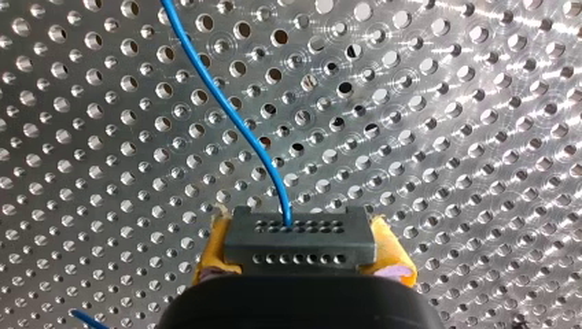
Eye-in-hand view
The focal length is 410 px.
Camera-to-bench at (445, 137) range? No need to be exact. Answer: Measured from the camera, the bench at (445, 137) is 24 centimeters away.
Compute the depth of the point at (295, 67) in camera coordinates. No need to be exact. Answer: From the lens, the point at (295, 67) is about 22 centimeters away.
Estimate depth: the point at (29, 85). No need to be exact. Answer: From the lens, the point at (29, 85) is about 24 centimeters away.
What's the distance to the point at (2, 87) from the camera position? No need to be exact. Answer: Seen from the camera, the point at (2, 87) lies at a depth of 24 centimeters.
How long would a straight line from the bench at (445, 137) to the point at (295, 67) be? No need to be exact. Answer: The bench at (445, 137) and the point at (295, 67) sit about 9 centimeters from each other.
